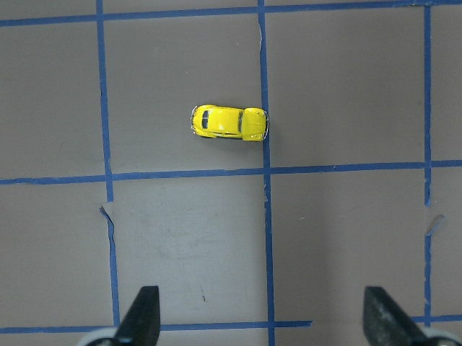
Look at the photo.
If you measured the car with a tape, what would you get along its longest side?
11.3 centimetres
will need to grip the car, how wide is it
4.2 centimetres
